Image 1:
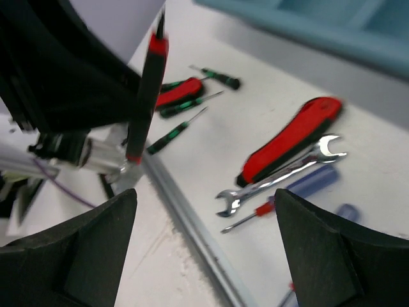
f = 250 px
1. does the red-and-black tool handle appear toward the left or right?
right
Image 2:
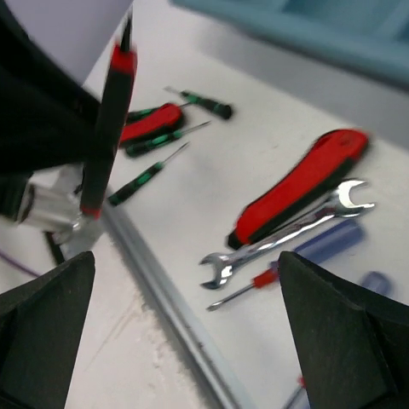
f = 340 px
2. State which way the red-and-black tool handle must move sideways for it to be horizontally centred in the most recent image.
left
